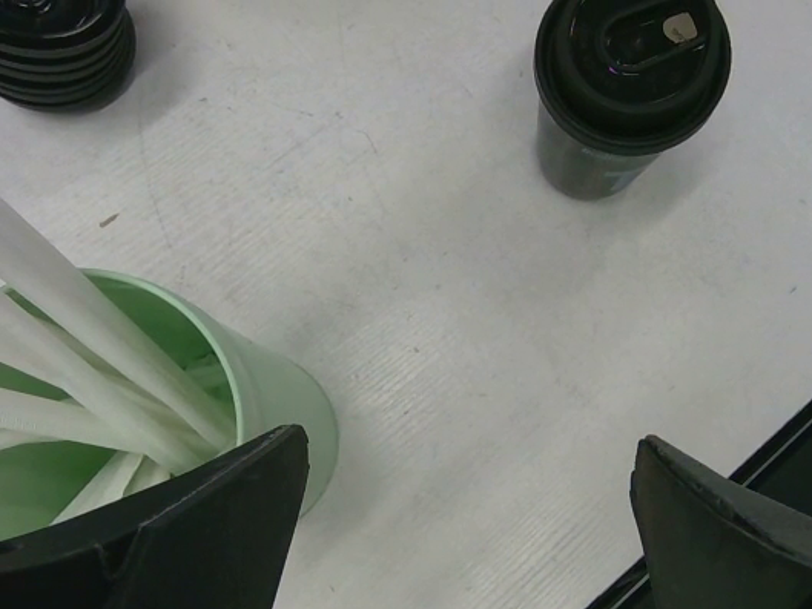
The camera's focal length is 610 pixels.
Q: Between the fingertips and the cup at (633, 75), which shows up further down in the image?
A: The fingertips
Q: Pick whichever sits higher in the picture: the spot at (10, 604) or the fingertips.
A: The fingertips
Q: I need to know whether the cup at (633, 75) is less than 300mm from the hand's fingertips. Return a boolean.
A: True
